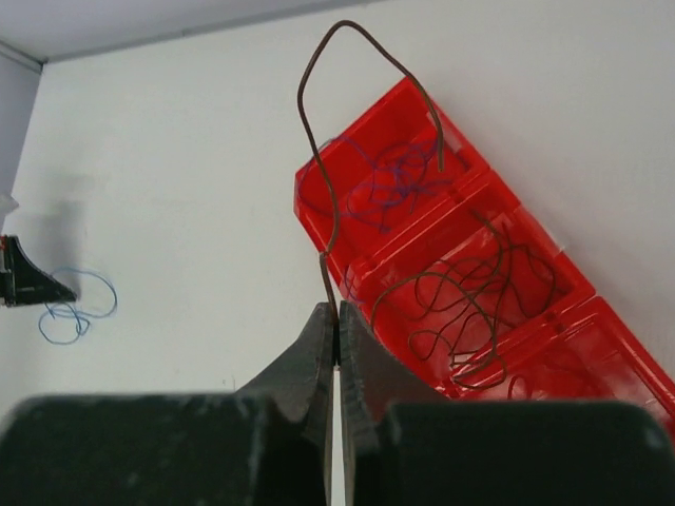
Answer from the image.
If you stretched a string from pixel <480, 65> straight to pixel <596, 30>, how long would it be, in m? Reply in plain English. Pixel <596, 30> lies at a distance from pixel <480, 65> of about 0.104 metres.
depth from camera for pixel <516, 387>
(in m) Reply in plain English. In this image, the depth of pixel <516, 387> is roughly 0.384 metres.
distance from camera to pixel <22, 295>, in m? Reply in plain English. The estimated depth of pixel <22, 295> from the camera is 0.625 metres.
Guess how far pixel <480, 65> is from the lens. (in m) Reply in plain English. The camera is separated from pixel <480, 65> by 0.458 metres.
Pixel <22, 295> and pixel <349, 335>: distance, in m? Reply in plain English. As the crow flies, pixel <22, 295> to pixel <349, 335> is 0.675 metres.
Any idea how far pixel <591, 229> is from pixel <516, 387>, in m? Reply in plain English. The distance from pixel <591, 229> to pixel <516, 387> is 0.149 metres.
